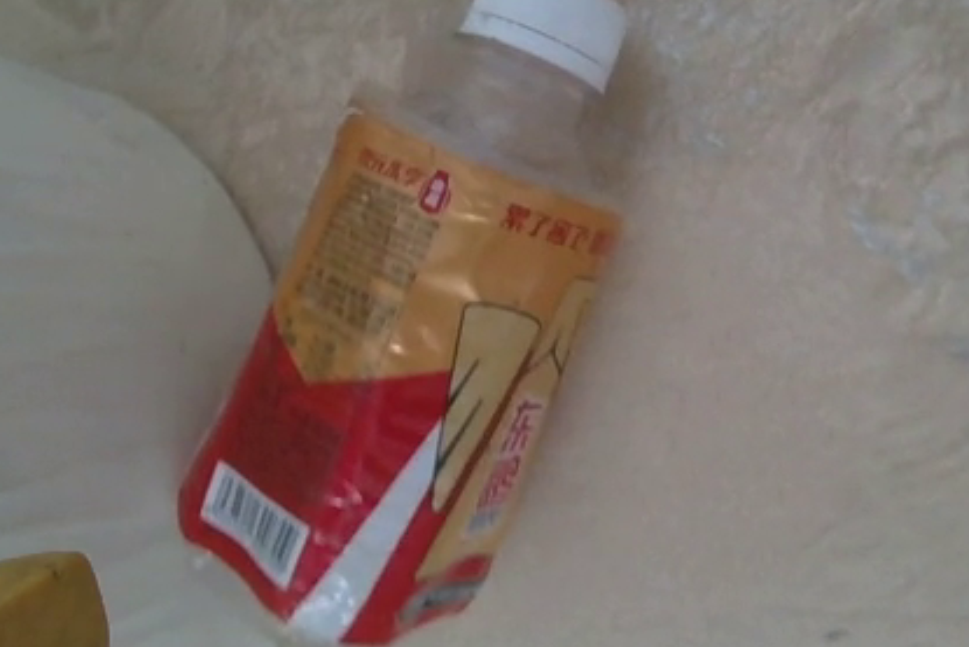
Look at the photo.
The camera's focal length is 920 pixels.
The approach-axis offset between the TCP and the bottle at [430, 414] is 6.3 cm.
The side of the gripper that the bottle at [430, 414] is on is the left.
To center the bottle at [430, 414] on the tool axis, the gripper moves 2.3 cm left and 2.2 cm down.
